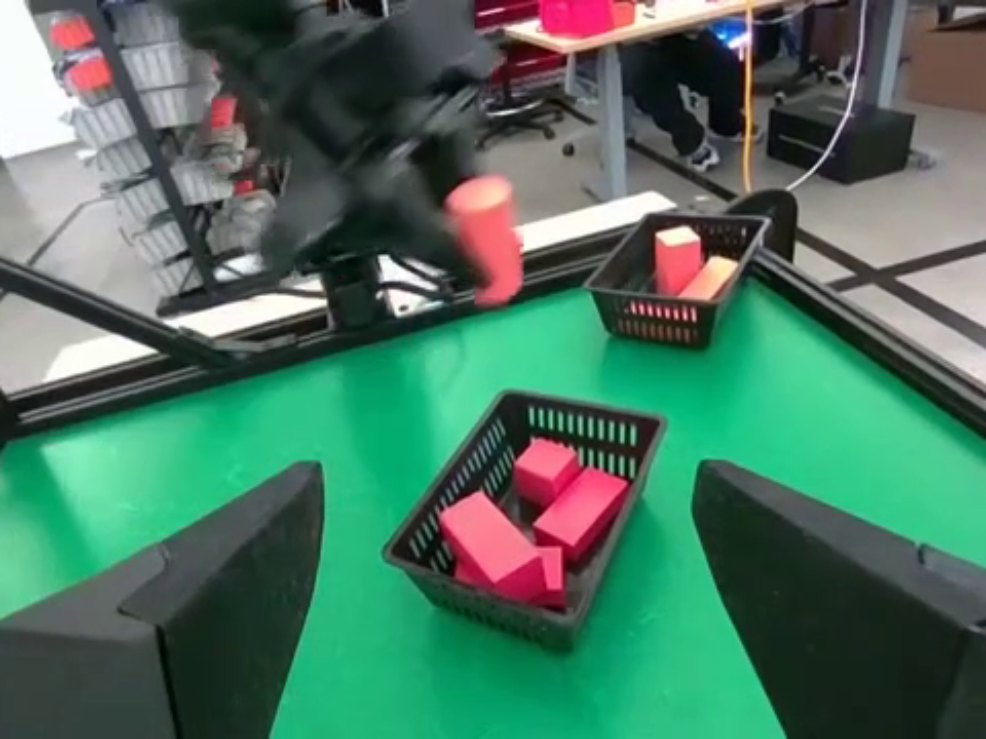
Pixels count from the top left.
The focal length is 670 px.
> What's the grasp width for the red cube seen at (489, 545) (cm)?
Looks like 2.9cm.
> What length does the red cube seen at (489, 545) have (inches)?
My estimate is 2.6in.
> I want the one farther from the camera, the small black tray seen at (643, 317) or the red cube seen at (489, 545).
The small black tray is further.
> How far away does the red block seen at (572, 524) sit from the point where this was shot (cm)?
Close to 38.8cm.
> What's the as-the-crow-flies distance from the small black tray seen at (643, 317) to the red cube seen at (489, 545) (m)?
My estimate is 0.266m.
